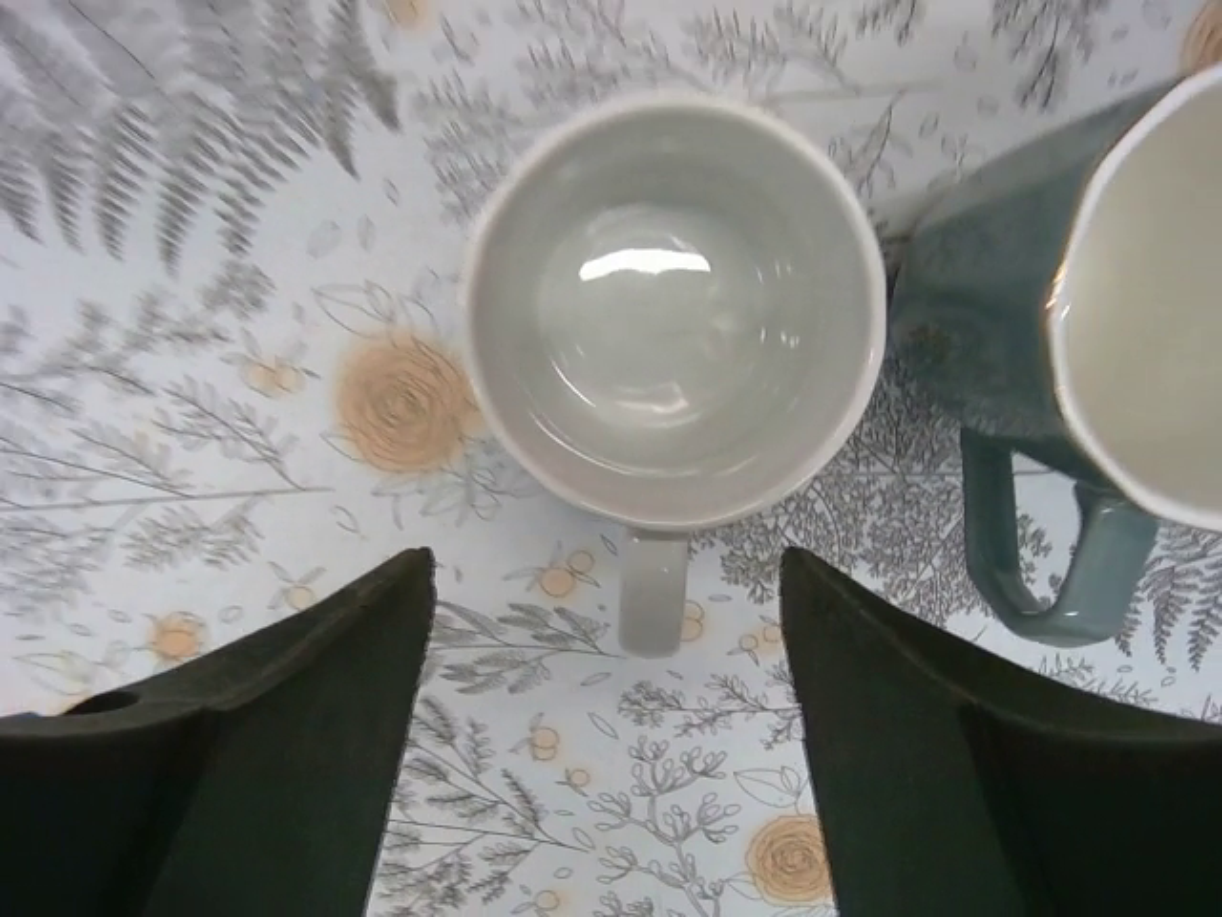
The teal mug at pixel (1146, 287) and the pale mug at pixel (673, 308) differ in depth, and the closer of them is the teal mug.
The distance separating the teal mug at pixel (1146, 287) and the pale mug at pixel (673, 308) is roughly five inches.
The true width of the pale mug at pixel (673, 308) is three inches.
